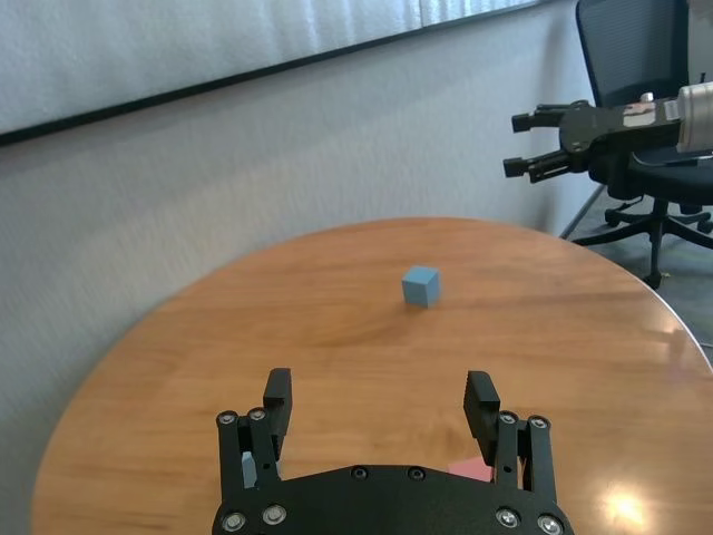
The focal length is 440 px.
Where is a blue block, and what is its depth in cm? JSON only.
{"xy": [419, 283], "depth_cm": 46.0}
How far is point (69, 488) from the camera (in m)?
0.346
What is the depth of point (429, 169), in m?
1.046
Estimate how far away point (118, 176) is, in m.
0.526
